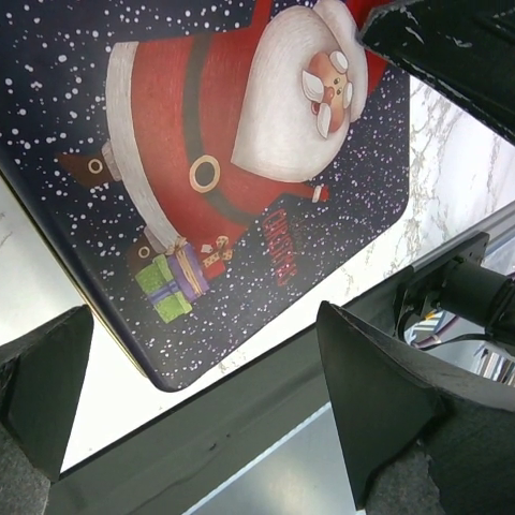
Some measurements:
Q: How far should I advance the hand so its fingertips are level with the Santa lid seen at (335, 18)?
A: Around 8.1 cm
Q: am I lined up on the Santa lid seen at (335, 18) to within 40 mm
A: No
